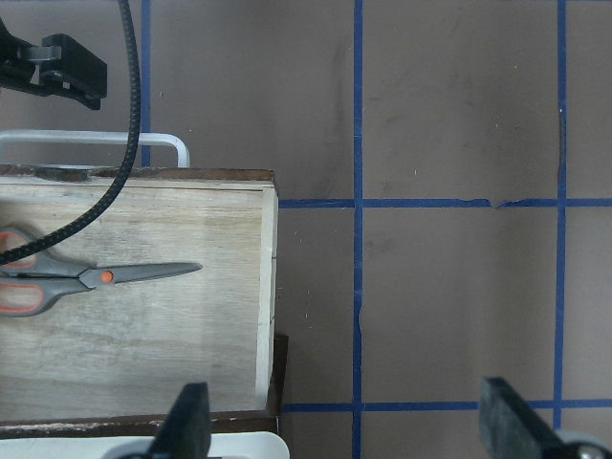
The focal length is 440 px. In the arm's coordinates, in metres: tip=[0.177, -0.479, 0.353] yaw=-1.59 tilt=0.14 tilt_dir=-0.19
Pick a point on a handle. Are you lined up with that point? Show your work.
Handle: pixel (24, 296)
Going straight down, the gripper lands at: (314, 292)
Error right in the picture ~ -0.257 m
Error up in the picture ~ 0.015 m
Picture right, in the arm's axes = (cos(yaw), sin(yaw)) = (cos(-1.59), sin(-1.59)) = (-0.019, -1.000)
Picture up, in the arm's axes = (-sin(yaw), cos(yaw)) = (1.000, -0.019)
Move = error right * picture right + error up * picture up = -0.257 * (-0.019, -1.000) + 0.015 * (1.000, -0.019) = (0.020, 0.257) m
Goal = tip + move = (0.177, -0.479) + (0.020, 0.257) = (0.197, -0.222) m
Distance to move = sqrt(0.020**2 + 0.257**2) = 0.258 m
Lined up (within 0.02 m)? 0.258 >= 0.02, so no
